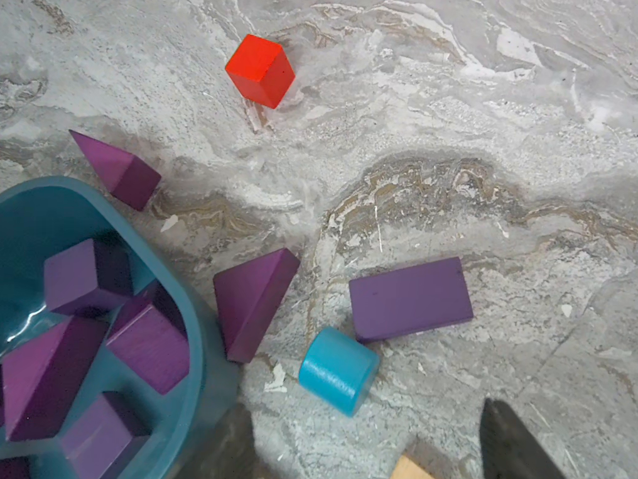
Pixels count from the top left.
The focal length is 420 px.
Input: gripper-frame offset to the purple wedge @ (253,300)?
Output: left 0.062 m / down 0.058 m / forward 0.106 m
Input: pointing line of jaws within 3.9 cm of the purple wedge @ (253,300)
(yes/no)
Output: no
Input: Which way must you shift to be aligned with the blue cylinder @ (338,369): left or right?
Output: left
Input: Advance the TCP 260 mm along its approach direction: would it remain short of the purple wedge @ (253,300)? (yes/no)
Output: no
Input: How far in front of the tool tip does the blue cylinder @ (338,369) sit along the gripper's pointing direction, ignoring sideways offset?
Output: 0.077 m
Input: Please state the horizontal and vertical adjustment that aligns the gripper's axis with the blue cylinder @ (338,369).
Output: left 0.017 m / down 0.071 m
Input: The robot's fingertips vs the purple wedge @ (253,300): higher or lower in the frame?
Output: lower
